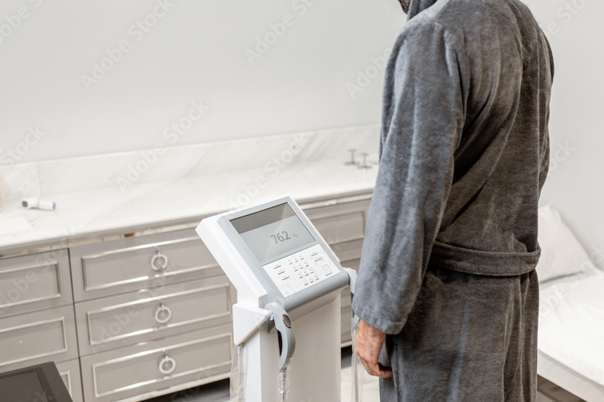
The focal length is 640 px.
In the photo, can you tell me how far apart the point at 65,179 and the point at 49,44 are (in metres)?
0.54

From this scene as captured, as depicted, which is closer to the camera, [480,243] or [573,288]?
[480,243]

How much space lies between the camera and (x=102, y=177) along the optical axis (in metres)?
2.76

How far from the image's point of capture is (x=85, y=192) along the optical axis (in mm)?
2730

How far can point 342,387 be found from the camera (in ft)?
8.87

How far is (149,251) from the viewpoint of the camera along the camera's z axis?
7.63 ft

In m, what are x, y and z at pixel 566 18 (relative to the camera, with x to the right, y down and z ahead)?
(1.16, -0.80, 2.73)

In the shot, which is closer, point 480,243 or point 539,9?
point 480,243

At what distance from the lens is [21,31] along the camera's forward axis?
253 cm

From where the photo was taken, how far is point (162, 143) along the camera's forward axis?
2.87 meters

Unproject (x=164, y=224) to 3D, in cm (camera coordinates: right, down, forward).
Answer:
(-49, 8, 232)

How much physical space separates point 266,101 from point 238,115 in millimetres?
155

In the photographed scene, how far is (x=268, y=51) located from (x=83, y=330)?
149 centimetres

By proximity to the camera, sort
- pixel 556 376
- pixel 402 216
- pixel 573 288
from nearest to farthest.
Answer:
pixel 402 216 < pixel 556 376 < pixel 573 288

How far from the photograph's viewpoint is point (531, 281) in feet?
4.64

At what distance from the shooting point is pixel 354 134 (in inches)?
131

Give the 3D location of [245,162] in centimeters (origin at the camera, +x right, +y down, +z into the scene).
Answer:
(-26, -18, 305)

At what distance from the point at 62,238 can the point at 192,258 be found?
17.9 inches

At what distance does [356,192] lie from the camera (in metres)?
2.64

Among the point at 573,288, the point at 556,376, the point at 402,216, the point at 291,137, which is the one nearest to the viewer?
the point at 402,216

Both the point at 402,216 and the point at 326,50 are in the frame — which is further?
the point at 326,50

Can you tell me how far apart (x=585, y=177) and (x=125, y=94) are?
80.1 inches

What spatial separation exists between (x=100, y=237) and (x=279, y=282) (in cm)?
105
